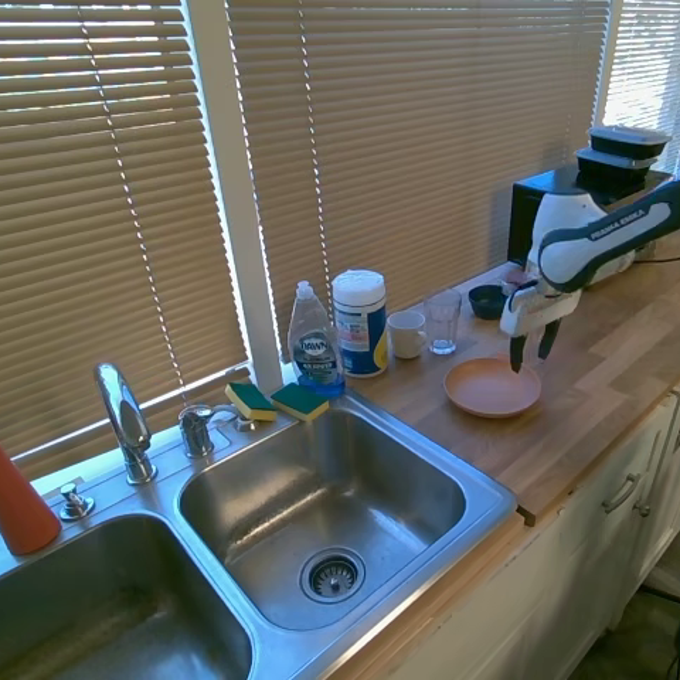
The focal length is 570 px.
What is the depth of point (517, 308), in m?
0.986
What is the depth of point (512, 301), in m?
0.985
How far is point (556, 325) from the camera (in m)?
1.113
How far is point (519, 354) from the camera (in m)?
1.068
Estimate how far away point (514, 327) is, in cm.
100.2
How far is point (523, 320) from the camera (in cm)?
101.0
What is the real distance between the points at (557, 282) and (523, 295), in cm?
13.4
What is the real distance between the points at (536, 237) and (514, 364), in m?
0.252
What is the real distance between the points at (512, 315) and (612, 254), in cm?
23.3
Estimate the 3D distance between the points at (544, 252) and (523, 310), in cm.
15.0
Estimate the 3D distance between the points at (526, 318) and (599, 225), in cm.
24.7
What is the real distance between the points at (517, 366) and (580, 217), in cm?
30.4
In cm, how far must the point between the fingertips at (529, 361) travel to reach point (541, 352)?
4.0
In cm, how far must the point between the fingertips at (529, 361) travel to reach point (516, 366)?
5.2
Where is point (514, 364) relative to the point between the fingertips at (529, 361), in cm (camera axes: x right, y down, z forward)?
-3.5, 0.4, -3.8
